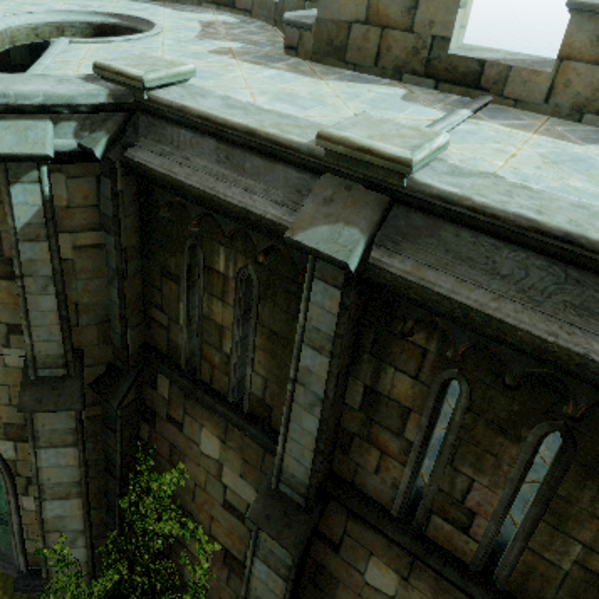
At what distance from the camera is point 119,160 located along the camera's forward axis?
6.91 m

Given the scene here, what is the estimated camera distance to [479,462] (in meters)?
6.27

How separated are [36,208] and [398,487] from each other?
19.2 ft

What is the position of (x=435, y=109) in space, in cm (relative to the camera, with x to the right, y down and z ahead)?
(182, -258, 718)

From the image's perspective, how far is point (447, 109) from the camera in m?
7.23

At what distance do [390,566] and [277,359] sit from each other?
3008mm

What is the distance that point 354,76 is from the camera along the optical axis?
8312 millimetres

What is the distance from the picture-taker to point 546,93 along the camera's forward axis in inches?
287

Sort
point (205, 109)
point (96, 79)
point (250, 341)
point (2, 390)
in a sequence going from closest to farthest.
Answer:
point (205, 109) → point (96, 79) → point (250, 341) → point (2, 390)

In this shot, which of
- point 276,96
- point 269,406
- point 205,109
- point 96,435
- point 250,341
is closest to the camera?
point 205,109

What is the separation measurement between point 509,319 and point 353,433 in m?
2.95

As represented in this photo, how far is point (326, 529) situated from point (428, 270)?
467 centimetres

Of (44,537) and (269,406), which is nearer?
(269,406)

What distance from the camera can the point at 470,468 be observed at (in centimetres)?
638

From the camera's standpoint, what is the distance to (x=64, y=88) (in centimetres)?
602

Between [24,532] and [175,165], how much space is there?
8714mm

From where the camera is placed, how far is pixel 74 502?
389 inches

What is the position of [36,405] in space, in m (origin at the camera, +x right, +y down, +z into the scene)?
(-4.23, 1.66, 8.53)

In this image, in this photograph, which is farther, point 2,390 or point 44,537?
point 44,537

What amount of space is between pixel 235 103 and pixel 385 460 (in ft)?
15.4

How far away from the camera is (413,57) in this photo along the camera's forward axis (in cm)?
796

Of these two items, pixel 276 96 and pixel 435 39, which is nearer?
pixel 276 96

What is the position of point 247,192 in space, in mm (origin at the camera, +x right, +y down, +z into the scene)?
(-610, -1254, 6070)
